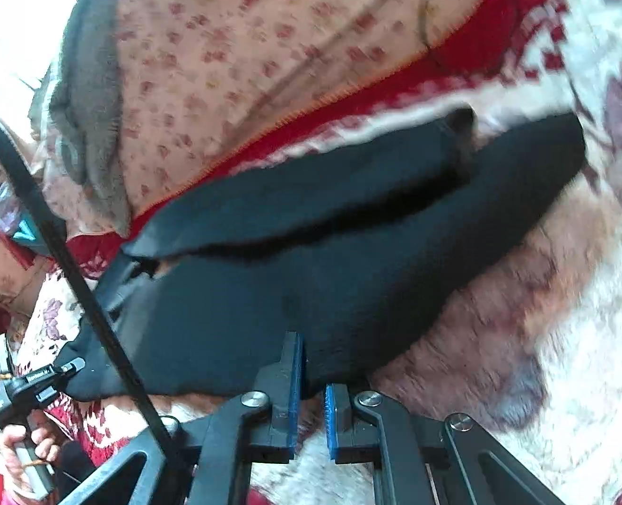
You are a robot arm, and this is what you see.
[request] depth of the pants located at (305, 273)
Round it.
[reply] Roughly 15 cm
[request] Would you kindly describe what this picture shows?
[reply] A dark garment lies on patterned, fuzzy bedding, with a black gripper with blue-edged jaws in the foreground, a hand holding another black device at the lower left, and a grey cloth near the top left.
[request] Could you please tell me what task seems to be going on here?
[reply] Someone appears to be using hand-held grippers to handle or fold a dark garment on a bed-like surface.
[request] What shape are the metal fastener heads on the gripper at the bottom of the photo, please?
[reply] The metal fastener heads look round.
